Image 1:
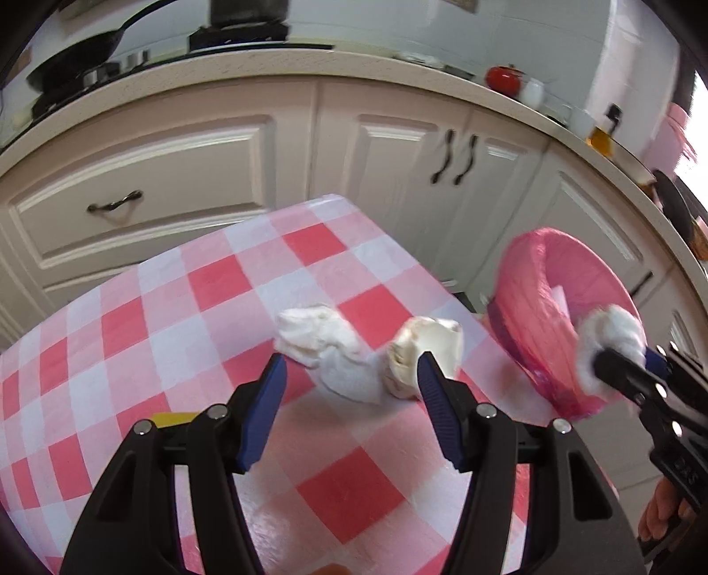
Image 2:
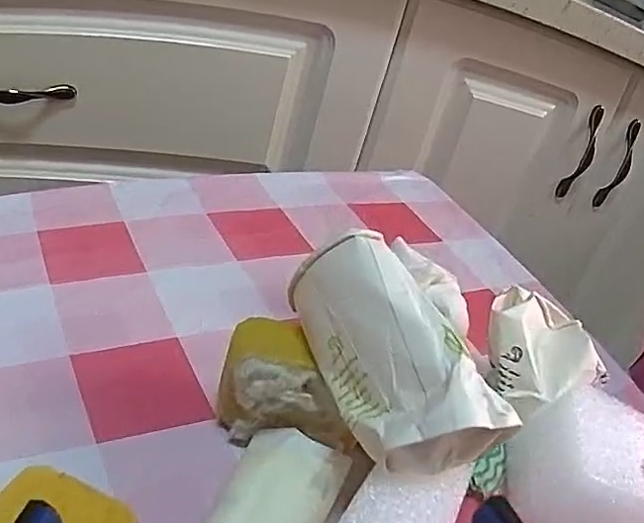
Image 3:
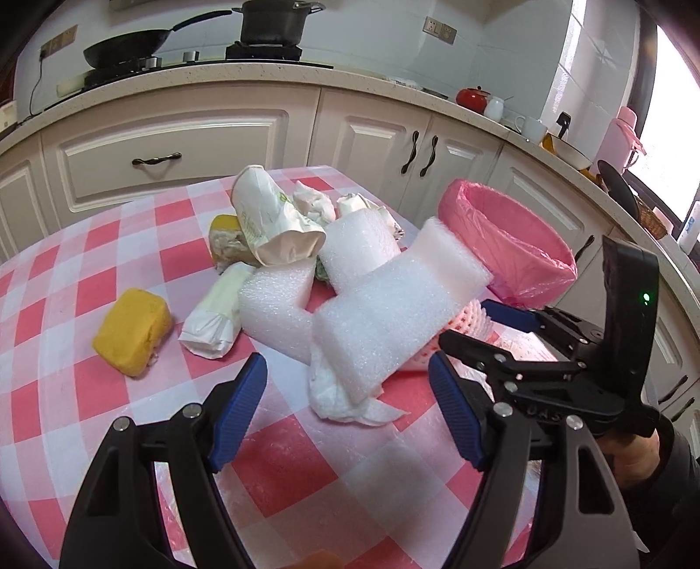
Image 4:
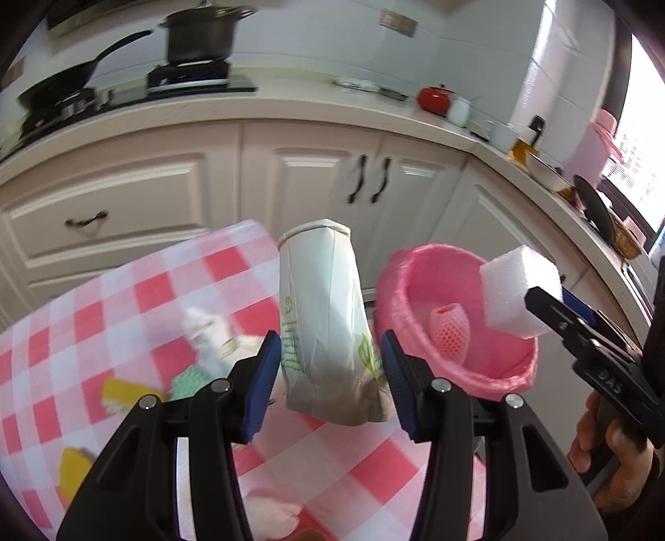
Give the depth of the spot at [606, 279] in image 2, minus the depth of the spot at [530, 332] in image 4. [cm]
67.4 cm
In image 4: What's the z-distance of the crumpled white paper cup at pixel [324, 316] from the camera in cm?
10.1 cm
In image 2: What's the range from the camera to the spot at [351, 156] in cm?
66.2 cm
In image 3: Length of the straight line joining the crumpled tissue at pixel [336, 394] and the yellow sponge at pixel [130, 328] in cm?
15.7 cm
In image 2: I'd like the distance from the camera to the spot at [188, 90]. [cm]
58.2 cm
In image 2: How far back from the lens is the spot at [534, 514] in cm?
24.8 cm
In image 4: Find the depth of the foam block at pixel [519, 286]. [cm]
15.6 cm
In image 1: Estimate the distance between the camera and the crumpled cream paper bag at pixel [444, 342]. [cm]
17.5 cm
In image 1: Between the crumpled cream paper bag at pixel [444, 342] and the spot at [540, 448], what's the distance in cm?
11.6 cm
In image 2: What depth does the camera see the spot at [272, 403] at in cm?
24.8 cm
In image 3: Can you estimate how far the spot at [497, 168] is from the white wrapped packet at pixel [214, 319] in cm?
90.6 cm
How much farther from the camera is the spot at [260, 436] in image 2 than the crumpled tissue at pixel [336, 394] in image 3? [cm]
9.7 cm
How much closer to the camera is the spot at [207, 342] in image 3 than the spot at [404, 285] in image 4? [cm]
11.6 cm
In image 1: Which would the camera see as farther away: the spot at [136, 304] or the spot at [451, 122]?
the spot at [451, 122]
